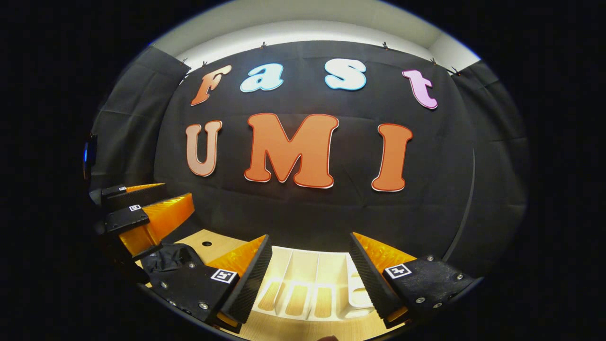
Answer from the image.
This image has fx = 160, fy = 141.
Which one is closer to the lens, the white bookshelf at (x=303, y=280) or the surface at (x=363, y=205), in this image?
The white bookshelf at (x=303, y=280) is closer.

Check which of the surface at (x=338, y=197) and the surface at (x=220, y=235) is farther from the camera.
It's the surface at (x=220, y=235).

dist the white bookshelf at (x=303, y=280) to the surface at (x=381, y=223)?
Roughly 432 mm.

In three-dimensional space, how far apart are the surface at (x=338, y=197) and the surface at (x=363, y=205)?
Roughly 118 mm.

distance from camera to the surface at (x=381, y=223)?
Estimated at 595 mm.

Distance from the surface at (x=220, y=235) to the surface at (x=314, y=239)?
Roughly 555 mm.

